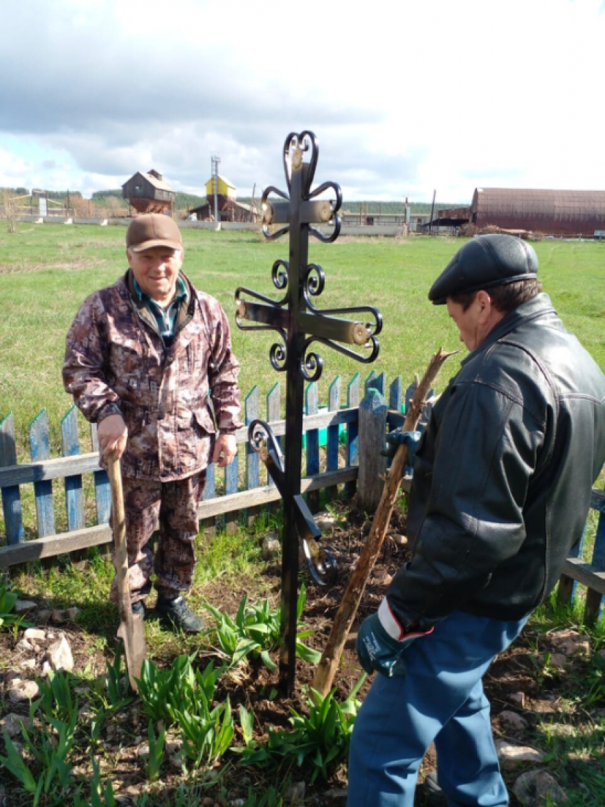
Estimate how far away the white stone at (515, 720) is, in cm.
266.7
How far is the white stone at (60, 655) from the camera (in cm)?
288.1
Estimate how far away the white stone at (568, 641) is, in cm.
307.2
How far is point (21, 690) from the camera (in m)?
2.695
